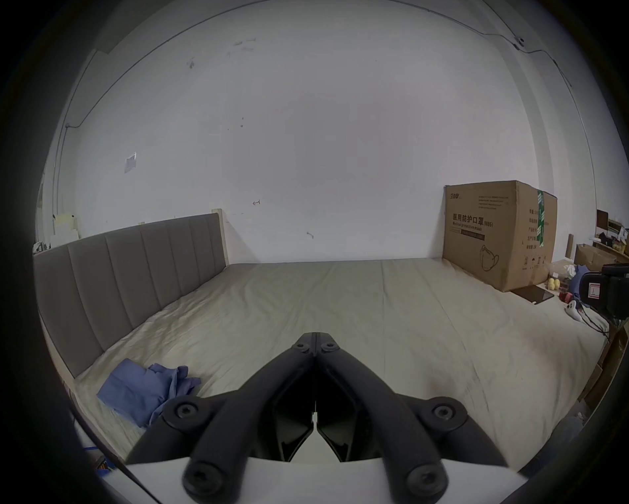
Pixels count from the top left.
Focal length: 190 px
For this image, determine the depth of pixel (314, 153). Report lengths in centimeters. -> 103.7 centimeters.
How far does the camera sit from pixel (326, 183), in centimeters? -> 108.0 centimeters.
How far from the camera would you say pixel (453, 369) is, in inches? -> 11.3 inches.
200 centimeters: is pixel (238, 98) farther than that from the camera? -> No.
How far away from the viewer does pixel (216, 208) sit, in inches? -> 45.2 inches.
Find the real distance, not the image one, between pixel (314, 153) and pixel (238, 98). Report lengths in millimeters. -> 723 millimeters.
